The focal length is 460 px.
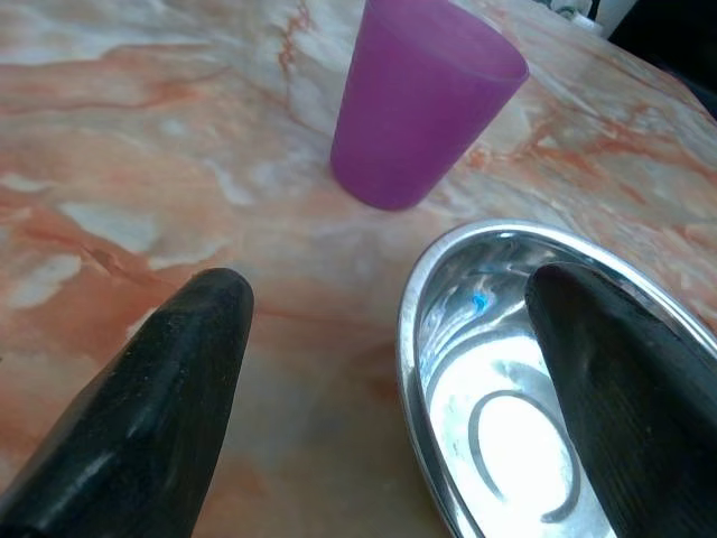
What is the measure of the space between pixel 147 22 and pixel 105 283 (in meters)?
0.180

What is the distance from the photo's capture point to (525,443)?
16.4 cm

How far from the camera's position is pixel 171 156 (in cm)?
19.2

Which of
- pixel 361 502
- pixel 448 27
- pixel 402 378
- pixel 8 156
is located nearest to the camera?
pixel 402 378

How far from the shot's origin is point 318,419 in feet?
0.468

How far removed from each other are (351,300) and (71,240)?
100 millimetres

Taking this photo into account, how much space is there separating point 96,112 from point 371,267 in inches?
5.32

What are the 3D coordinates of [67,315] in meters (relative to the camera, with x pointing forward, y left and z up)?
(0.134, 0.088, -0.014)

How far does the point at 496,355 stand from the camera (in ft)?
0.585

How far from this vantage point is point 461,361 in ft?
0.565

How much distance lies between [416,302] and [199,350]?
64mm

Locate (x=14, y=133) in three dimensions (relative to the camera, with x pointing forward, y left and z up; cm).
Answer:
(16.9, 13.1, 5.1)

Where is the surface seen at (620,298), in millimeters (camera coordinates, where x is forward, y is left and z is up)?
(83, -47, -5)

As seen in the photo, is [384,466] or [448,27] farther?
[448,27]

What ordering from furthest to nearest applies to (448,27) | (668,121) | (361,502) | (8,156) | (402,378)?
(668,121) → (448,27) → (8,156) → (361,502) → (402,378)

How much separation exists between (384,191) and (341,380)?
0.307 feet

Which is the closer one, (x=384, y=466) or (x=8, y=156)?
(x=384, y=466)

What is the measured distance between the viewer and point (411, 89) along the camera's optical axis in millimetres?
165

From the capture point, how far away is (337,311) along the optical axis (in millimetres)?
173

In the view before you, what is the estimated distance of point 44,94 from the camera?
18.7 centimetres

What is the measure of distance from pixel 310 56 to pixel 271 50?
0.028 meters

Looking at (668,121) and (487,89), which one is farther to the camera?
(668,121)

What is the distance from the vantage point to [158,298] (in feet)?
0.488
